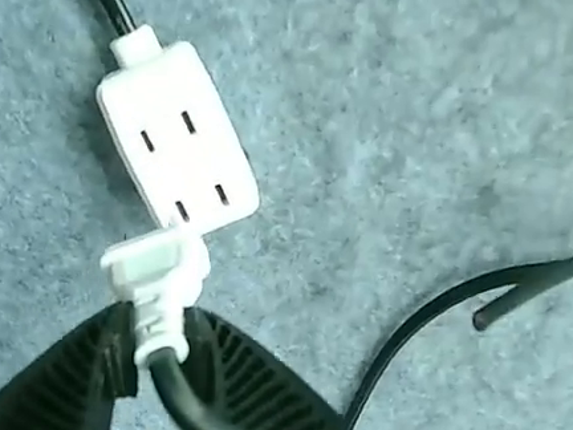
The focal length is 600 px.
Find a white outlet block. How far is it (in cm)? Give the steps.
Position in the image: (178, 147)
Edge pixels: (128, 34), (216, 229)
Apparent size = sqrt((216 - 128)^2 + (229 - 34)^2) = 214 px
Actual size ≈ 5.7 cm
Distance from the camera = focal length * actual size / apparent size = 600 * 5.7 / 214 = 16.0 cm
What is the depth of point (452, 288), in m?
0.196
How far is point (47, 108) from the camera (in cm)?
17.2
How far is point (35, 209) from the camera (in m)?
0.186
